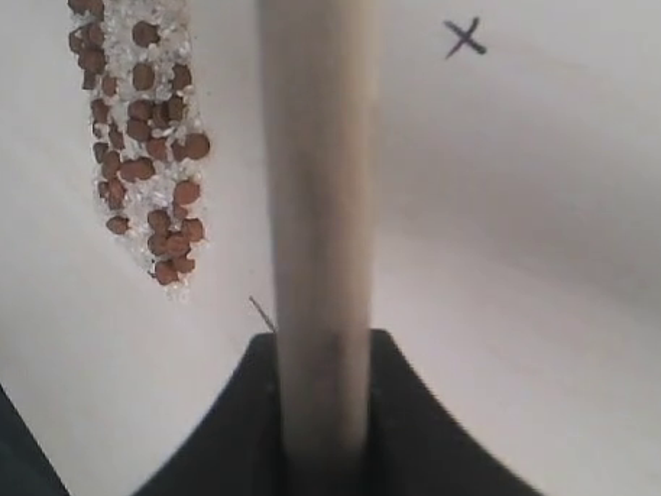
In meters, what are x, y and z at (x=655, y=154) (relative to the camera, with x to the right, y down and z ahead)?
(0.050, -0.015, 0.112)

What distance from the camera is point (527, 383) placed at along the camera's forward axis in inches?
5.63

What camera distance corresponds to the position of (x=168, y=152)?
0.696 feet

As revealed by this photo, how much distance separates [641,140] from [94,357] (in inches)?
10.07

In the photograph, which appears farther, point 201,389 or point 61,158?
point 61,158

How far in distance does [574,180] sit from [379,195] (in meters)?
0.05

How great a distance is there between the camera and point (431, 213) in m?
0.15

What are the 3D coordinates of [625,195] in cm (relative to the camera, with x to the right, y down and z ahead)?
(4.8, -0.9, 11.7)

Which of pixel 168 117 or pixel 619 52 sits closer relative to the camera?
pixel 619 52

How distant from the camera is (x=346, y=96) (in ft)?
0.22

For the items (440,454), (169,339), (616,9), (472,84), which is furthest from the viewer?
(169,339)

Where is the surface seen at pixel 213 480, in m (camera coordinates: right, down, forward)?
(-0.012, 0.024, 0.077)

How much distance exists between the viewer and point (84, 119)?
0.26 meters

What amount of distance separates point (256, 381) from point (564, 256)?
62 millimetres

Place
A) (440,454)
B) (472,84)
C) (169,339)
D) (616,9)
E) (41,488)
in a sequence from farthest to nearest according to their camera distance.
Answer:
1. (41,488)
2. (169,339)
3. (472,84)
4. (616,9)
5. (440,454)

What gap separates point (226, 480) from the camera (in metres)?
0.08

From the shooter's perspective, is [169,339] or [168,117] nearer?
[168,117]

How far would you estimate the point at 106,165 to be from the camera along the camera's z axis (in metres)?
0.25

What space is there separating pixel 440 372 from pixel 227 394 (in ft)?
0.24

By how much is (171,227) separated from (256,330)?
0.04m

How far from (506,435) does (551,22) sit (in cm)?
8.3

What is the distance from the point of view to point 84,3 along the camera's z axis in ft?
0.73

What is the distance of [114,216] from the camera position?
0.833 ft
